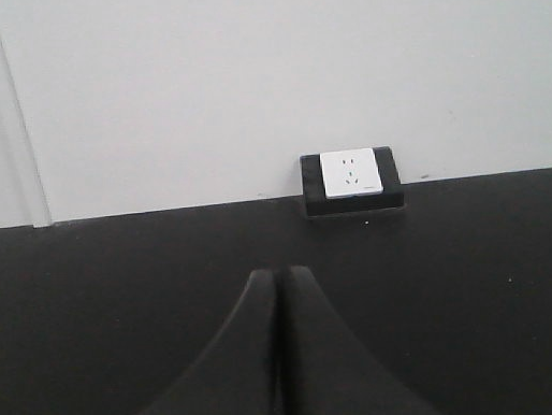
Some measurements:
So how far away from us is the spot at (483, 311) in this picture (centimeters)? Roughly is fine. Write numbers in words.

Fifty-four centimetres.

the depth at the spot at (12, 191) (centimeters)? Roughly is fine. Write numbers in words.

Eighty-five centimetres.

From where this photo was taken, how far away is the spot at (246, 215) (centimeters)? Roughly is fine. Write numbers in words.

Eighty-one centimetres.

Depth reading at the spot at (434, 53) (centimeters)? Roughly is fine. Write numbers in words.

Seventy-eight centimetres.

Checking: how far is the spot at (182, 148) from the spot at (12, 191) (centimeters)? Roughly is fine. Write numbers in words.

Twenty-eight centimetres.

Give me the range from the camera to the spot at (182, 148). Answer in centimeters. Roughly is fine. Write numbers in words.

Eighty-three centimetres.

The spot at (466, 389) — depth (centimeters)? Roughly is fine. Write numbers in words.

Forty-five centimetres.

